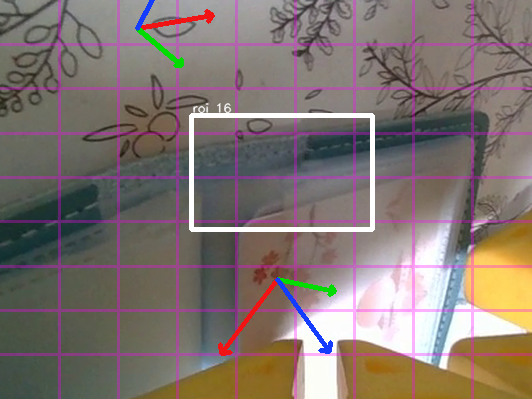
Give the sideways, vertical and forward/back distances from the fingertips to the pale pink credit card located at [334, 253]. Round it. 0 cm to the right, 1 cm up and 2 cm forward to get there.
